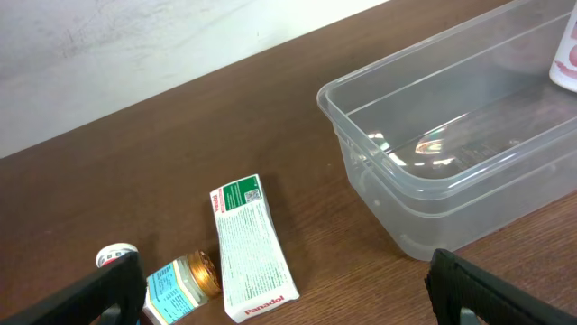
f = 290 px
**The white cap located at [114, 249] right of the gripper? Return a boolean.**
False

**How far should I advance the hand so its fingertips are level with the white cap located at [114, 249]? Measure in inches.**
5.0

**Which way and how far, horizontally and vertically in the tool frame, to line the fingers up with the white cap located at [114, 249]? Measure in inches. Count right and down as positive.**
[-6.2, 4.4]

